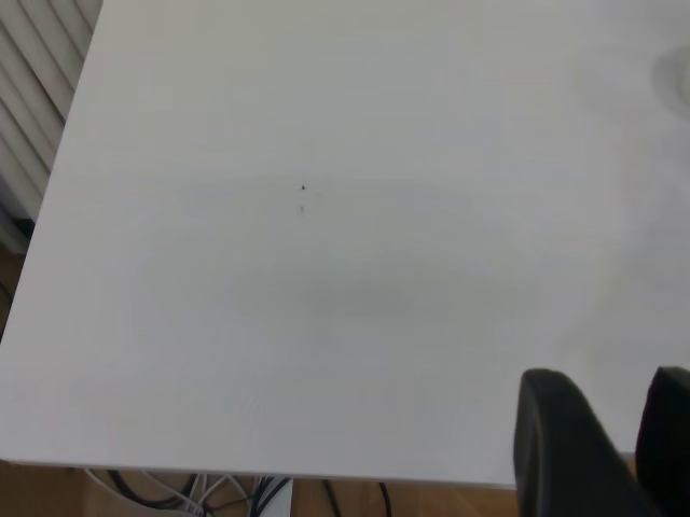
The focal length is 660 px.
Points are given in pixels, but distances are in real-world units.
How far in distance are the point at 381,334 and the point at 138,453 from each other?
190 mm

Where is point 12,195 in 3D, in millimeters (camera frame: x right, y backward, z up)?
(-523, -1026, 109)

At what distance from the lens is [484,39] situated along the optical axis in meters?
0.636

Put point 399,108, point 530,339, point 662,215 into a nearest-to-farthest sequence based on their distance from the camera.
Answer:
point 530,339 → point 662,215 → point 399,108

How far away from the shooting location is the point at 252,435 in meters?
0.464

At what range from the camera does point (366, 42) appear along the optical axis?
63.8cm

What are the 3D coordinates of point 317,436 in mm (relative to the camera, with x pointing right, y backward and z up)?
(-24, -462, -119)

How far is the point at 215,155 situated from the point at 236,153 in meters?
0.019

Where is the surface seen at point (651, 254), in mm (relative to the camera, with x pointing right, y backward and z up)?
(235, -523, 9)

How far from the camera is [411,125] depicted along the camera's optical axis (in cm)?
59.0

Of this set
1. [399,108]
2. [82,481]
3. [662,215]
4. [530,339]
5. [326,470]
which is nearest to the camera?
[326,470]

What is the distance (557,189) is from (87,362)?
39.7cm

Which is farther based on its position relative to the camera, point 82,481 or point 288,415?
point 82,481

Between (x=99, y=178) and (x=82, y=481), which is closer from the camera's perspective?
(x=99, y=178)

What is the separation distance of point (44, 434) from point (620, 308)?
16.87 inches

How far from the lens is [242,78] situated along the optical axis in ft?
2.036

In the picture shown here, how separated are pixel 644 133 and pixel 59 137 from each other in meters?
0.731

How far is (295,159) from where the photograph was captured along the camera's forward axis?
1.886 ft

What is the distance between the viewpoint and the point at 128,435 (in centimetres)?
46.7

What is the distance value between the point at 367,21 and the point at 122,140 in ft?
0.856

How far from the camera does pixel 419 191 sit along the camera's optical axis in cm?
55.7

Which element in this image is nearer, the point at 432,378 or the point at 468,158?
the point at 432,378

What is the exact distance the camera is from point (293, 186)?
1.844 ft
